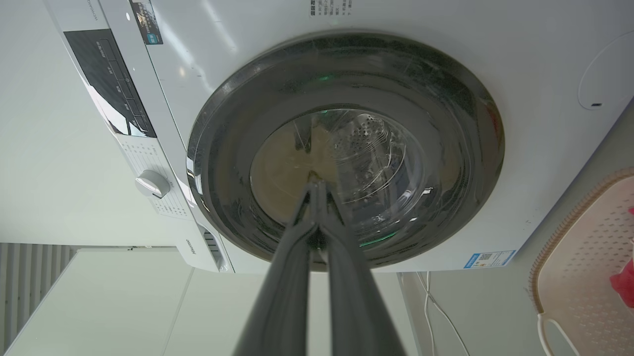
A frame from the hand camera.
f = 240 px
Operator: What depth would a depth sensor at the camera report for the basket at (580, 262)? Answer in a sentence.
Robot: Measured from the camera, the basket at (580, 262) is 38.5 cm away.
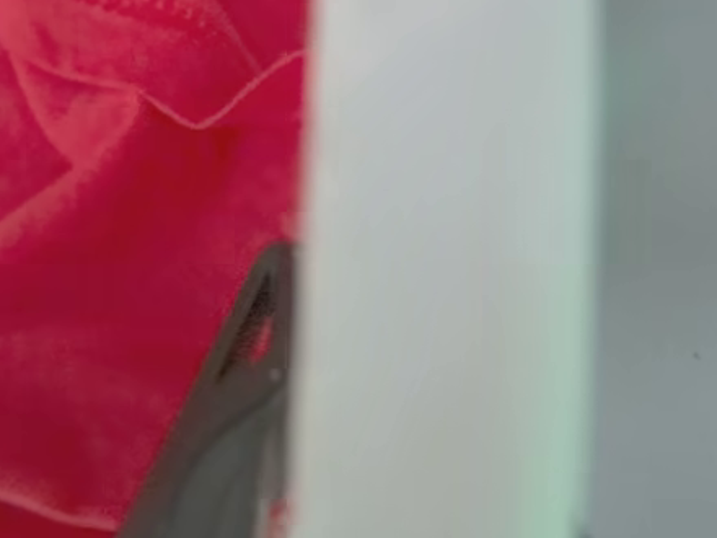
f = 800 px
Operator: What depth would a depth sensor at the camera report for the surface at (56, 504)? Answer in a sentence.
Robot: Measured from the camera, the surface at (56, 504) is 13.6 cm away.
